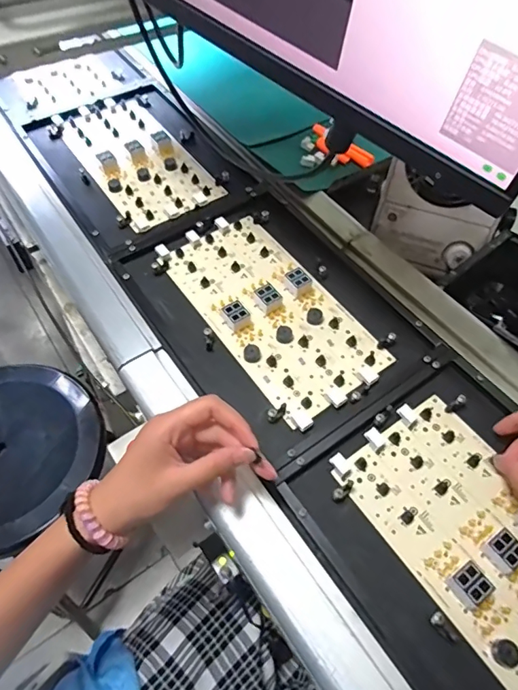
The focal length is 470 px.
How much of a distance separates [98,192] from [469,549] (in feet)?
1.855

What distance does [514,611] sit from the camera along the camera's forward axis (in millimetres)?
345

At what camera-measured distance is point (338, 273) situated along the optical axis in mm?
528

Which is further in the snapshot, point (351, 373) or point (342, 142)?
point (351, 373)

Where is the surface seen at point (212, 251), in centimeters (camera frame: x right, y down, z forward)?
(-5.5, -11.0, 54.8)

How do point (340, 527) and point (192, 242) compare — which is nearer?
point (340, 527)

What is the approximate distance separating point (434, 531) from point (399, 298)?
24.9cm

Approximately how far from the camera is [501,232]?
0.557 m

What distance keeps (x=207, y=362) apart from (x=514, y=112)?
31.2cm

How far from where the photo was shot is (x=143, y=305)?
1.633 feet

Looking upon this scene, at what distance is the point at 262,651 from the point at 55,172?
2.111ft

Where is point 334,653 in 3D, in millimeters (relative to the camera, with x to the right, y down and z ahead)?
(52, 213, 321)

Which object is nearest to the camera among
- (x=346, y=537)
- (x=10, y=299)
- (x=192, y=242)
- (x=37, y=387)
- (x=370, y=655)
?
(x=370, y=655)

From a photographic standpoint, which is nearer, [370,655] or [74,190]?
[370,655]

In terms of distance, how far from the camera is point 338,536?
0.374m

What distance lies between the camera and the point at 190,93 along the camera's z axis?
2.561 ft

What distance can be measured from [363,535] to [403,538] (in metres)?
0.032

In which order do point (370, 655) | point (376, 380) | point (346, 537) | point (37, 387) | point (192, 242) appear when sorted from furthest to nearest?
1. point (37, 387)
2. point (192, 242)
3. point (376, 380)
4. point (346, 537)
5. point (370, 655)

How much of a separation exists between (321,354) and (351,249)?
0.153 metres

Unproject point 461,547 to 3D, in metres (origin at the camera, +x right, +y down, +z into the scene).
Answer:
(0.160, 0.160, 0.370)

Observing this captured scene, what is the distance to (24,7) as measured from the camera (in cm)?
56.1

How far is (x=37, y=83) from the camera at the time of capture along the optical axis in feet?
2.391

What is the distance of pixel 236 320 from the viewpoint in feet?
1.560
